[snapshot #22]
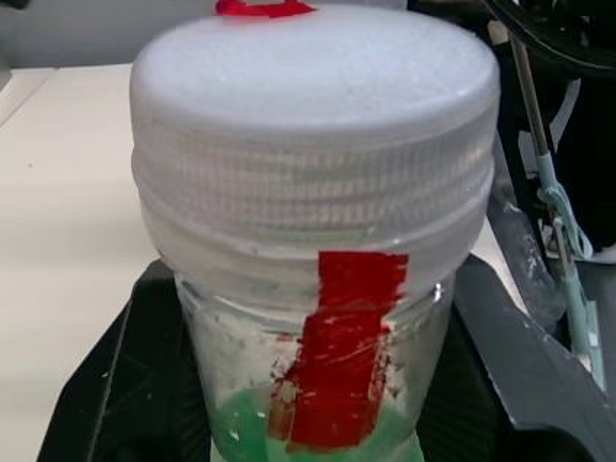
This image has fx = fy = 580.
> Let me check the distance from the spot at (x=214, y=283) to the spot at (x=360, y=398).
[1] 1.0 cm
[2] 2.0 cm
2
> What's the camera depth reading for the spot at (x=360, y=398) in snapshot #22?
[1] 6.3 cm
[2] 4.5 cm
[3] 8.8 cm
1
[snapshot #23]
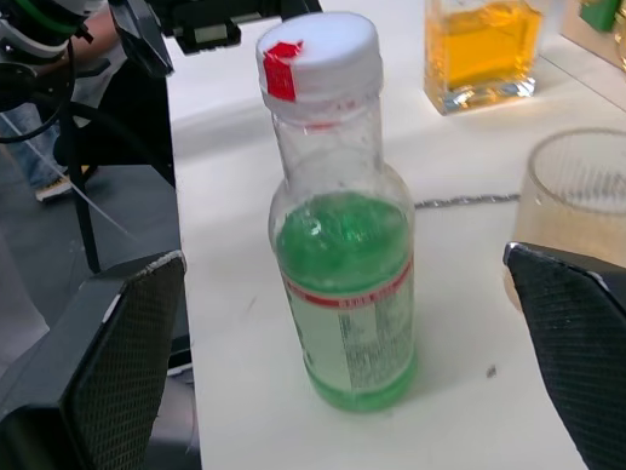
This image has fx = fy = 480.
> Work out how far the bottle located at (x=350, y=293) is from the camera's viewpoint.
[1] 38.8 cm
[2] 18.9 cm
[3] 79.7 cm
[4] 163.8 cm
2
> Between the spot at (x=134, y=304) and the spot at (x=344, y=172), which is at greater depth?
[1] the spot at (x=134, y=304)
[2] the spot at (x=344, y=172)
2
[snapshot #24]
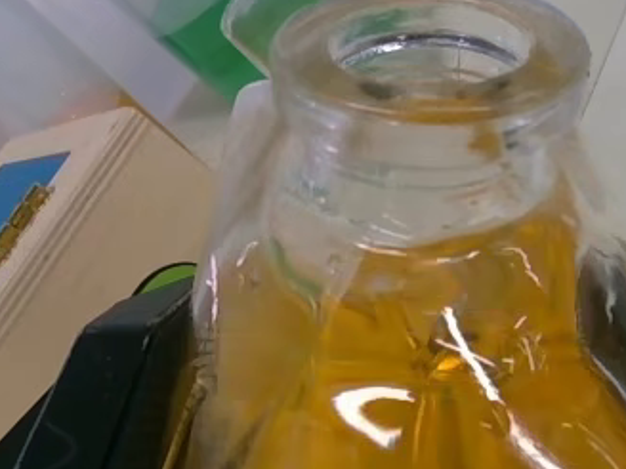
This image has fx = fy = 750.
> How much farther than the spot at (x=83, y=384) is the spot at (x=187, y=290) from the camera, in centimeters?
2.0 cm
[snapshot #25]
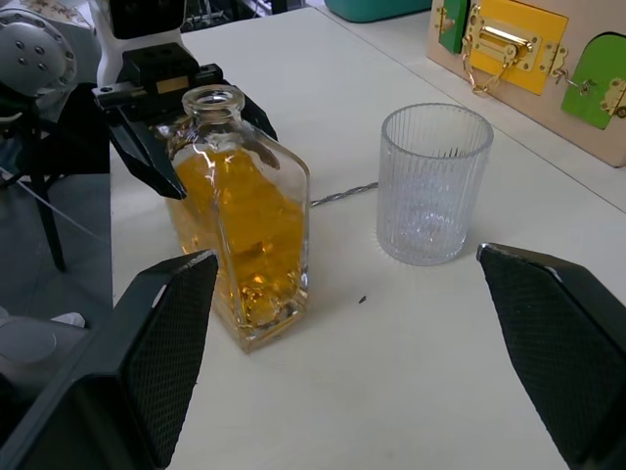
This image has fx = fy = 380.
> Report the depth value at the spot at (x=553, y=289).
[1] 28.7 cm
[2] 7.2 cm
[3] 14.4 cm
2
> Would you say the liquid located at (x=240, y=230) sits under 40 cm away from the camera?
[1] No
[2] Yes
2
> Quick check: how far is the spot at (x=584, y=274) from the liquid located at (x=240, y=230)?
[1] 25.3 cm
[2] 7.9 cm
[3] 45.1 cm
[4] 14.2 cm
4
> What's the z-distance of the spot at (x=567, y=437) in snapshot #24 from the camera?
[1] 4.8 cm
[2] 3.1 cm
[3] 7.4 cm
3
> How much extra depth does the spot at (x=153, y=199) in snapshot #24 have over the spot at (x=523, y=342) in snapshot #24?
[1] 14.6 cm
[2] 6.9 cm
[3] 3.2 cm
1
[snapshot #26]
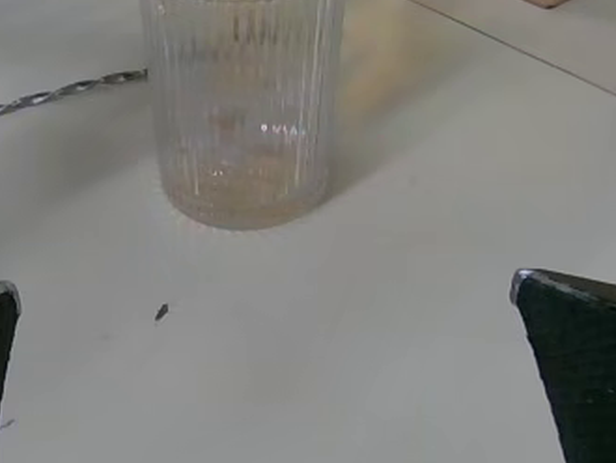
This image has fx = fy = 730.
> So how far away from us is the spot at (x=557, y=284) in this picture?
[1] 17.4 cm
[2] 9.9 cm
2
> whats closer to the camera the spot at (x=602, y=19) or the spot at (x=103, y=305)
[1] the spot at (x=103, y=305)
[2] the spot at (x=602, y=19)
1
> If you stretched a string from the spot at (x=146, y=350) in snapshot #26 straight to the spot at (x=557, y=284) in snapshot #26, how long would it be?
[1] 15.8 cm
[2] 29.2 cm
1
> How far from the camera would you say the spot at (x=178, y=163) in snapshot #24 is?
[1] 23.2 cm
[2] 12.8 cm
1
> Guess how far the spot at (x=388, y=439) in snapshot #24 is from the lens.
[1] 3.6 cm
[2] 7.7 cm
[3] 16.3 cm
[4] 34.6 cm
2
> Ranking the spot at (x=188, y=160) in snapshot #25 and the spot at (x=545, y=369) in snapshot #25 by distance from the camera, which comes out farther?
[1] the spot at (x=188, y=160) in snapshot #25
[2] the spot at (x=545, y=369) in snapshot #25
1
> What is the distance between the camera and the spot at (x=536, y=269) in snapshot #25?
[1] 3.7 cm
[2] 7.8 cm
2
